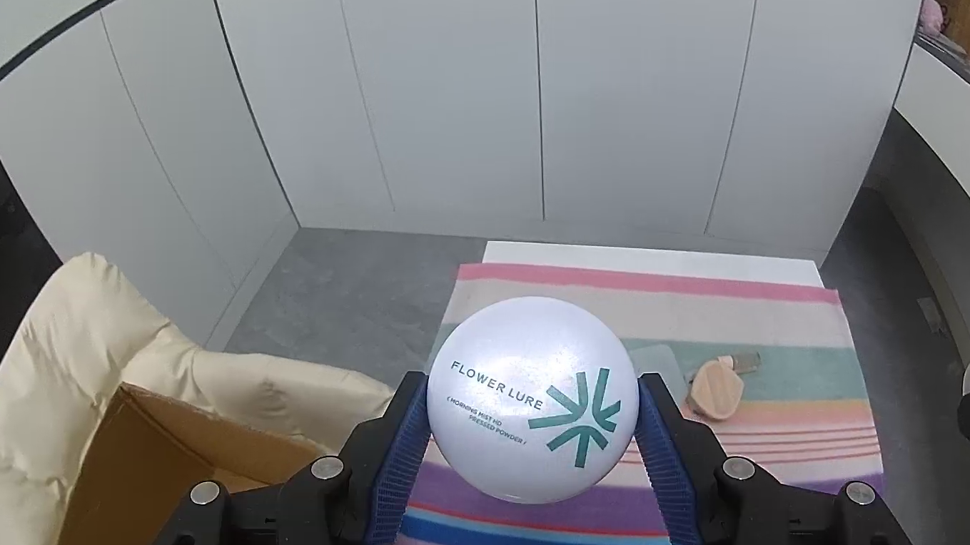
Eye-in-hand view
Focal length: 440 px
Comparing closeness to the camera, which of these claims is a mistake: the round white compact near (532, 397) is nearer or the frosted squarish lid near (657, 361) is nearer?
the frosted squarish lid is nearer

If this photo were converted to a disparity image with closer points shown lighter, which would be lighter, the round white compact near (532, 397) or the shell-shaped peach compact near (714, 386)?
the round white compact

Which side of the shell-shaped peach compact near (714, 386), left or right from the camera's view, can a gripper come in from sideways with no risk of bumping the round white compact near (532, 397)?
right

